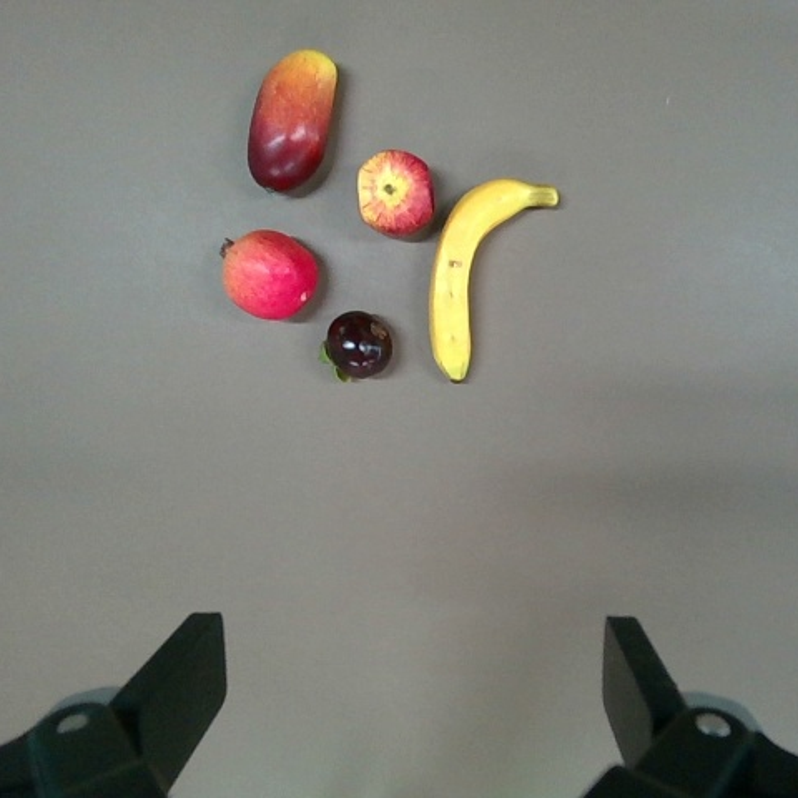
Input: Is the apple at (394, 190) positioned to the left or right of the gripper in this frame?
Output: left
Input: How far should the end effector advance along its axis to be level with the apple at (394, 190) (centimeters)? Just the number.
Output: 38.7
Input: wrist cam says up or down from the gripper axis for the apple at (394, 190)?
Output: up
